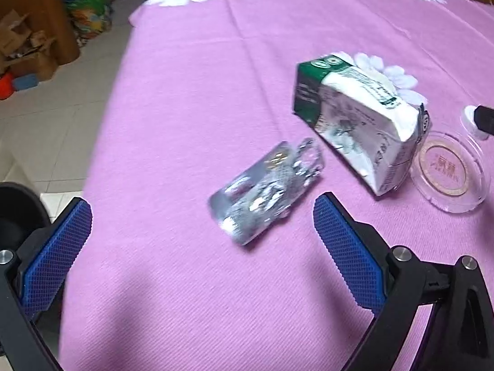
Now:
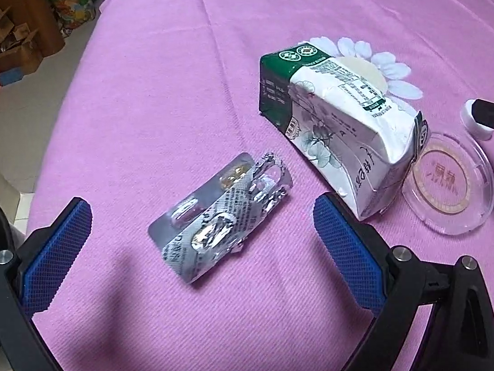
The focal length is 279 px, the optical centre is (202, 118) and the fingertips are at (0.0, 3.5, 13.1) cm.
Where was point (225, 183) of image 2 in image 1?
[269, 165]
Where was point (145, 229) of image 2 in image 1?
[203, 202]
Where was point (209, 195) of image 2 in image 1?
[257, 174]
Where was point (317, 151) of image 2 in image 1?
[342, 140]
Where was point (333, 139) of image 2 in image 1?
[355, 130]
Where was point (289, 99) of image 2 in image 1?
[319, 99]
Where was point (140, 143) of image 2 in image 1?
[190, 134]
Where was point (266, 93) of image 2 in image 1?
[300, 95]
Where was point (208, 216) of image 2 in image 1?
[263, 184]
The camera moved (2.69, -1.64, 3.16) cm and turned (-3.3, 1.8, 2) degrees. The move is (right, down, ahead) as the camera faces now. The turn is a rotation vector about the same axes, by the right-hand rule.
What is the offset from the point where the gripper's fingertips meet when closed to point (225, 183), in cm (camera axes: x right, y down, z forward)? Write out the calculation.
Same point in image 1: (269, 165)
Lens distortion: small
With the camera's turn undone = (269, 165) rotated by (3.3, -1.8, -2) degrees = (261, 146)
Parallax in y = 146 − 183 = -37 px
Pixels from centre = 146 − 118 = 28 px
Depth = (focal length × move down − pixels from centre × move ahead) ÷ parallax = (279 × (-1.64) − 28 × 3.16) ÷ (-37) = (-457.56 − 88.48) ÷ (-37) = -546.04 ÷ (-37) = 14.8 cm
Right of the camera = (x − centre x) × depth ÷ focal length = (225 − 202) × 14.8 ÷ 279 = 1.2 cm
Down from the camera = (y − centre y) × depth ÷ focal length = (183 − 118) × 14.8 ÷ 279 = 3.4 cm
Offset = (right, down, depth) − fingertips = (1.2, 3.4, 14.8) − (0.0, 3.5, 13.1) = (1.2, -0.1, 1.7) cm
Would closing now pinch that exact spot? no
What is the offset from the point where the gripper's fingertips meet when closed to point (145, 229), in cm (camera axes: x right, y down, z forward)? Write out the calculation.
Same point in image 1: (203, 202)
Lens distortion: too large to triangulate
Estimated depth ≈ 14.4 cm
Right of the camera ≈ -3.2 cm
Down from the camera ≈ 6.2 cm
Offset = (right, down, depth) − fingertips = (-3.2, 6.2, 14.4) − (0.0, 3.5, 13.1) = (-3.2, 2.7, 1.3) cm
Would closing now pinch that exact spot? no
